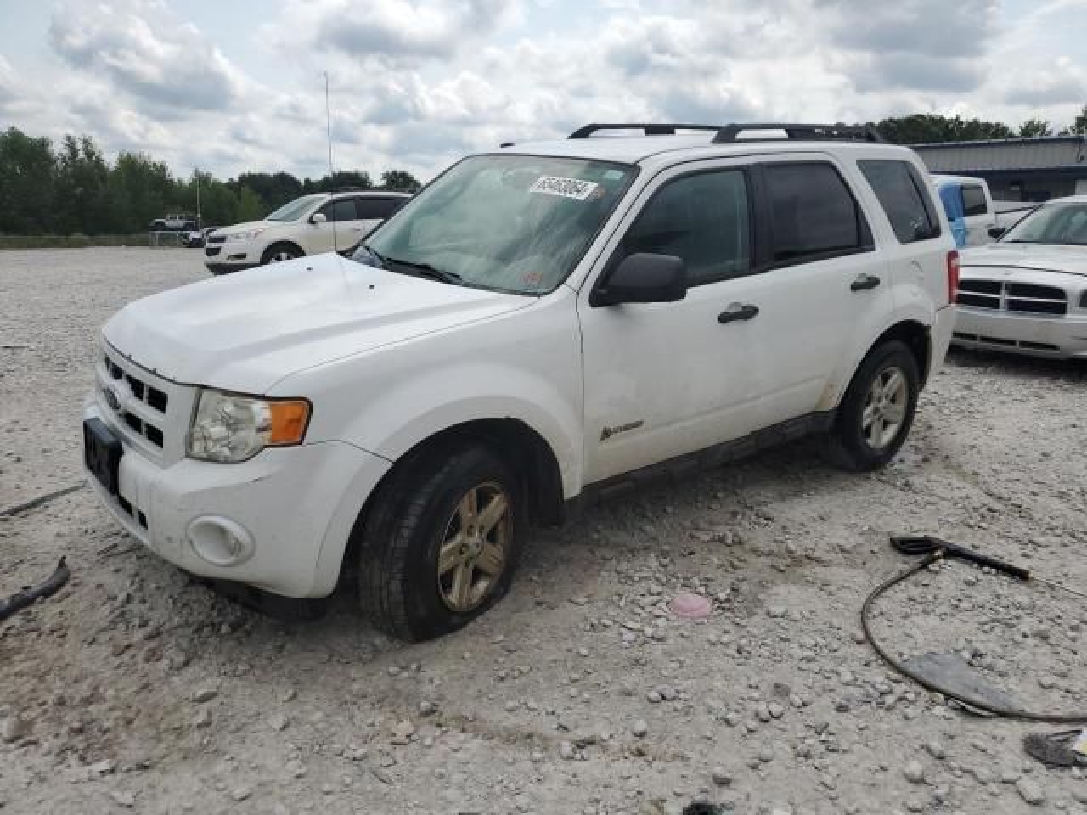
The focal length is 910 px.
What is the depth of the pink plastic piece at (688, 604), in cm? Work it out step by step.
Edge pixels: (669, 602), (713, 609)
Actual size ≈ 18.4 cm
Size in the image = √((713 - 669)² + (609 - 602)²) = 45 px
Distance from the camera = focal length × actual size / size in the image = 910 × 18.4 / 45 = 372.1 cm
